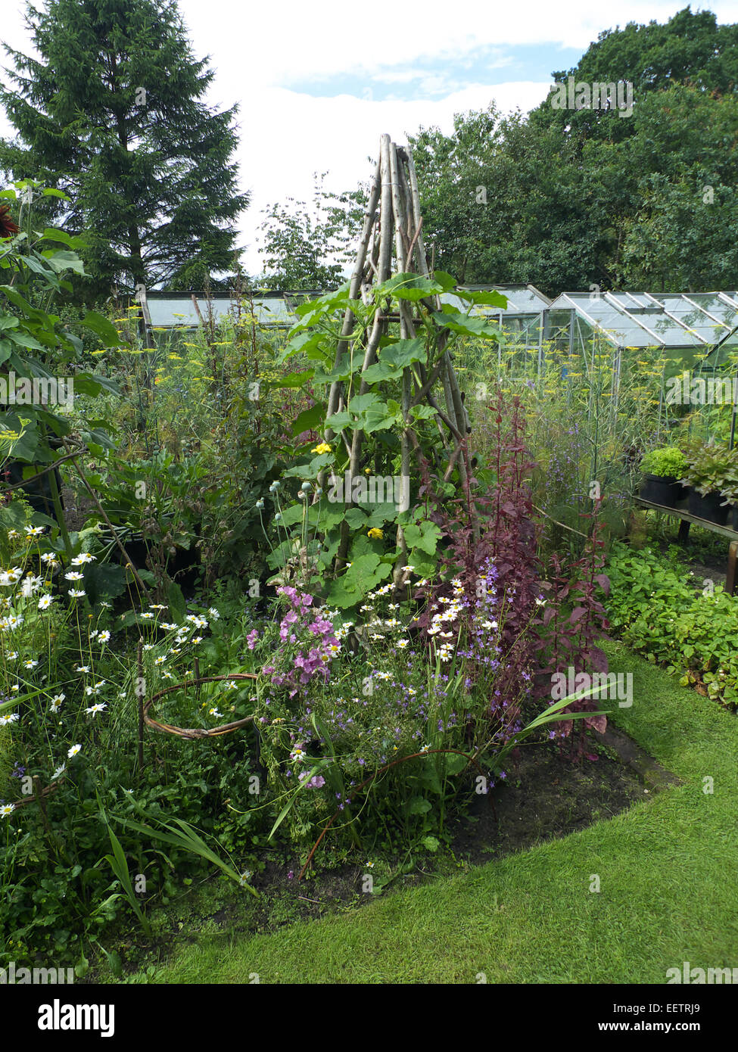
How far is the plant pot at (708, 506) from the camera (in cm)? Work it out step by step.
Opposite edges: (688, 501), (728, 511)
Real size ≈ 29.7 cm
Apparent size = sqrt((728 - 688)^2 + (511 - 501)^2) = 41 px
Focal length ≈ 640 px
Depth = focal length * real size / apparent size = 640 * 29.7 / 41 = 463.6 cm
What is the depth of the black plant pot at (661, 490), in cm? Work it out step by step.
Opposite edges: (642, 485), (681, 493)
Real size ≈ 31.3 cm
Apparent size = sqrt((681 - 642)^2 + (493 - 485)^2) = 40 px
Depth = focal length * real size / apparent size = 640 * 31.3 / 40 = 500.8 cm
